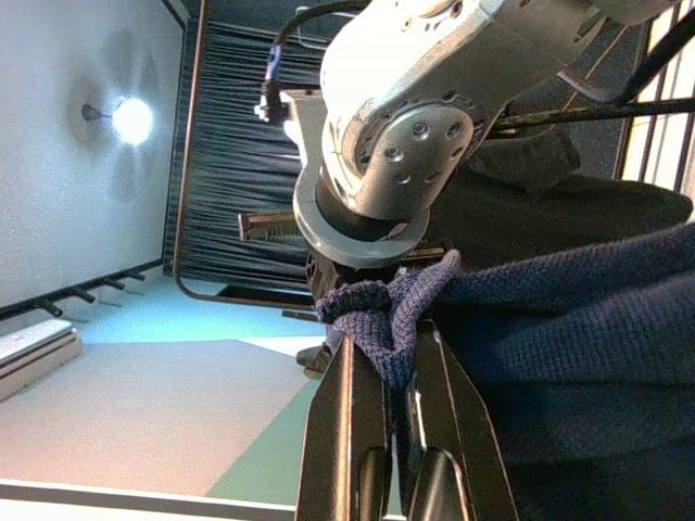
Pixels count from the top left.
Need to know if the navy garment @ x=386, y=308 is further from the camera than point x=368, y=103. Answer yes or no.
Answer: No
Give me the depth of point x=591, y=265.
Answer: 87 millimetres
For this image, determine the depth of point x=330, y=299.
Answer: 89 millimetres
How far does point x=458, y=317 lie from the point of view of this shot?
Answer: 93 millimetres
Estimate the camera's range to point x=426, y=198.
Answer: 190 millimetres
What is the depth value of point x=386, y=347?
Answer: 77 millimetres
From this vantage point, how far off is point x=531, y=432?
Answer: 91 millimetres
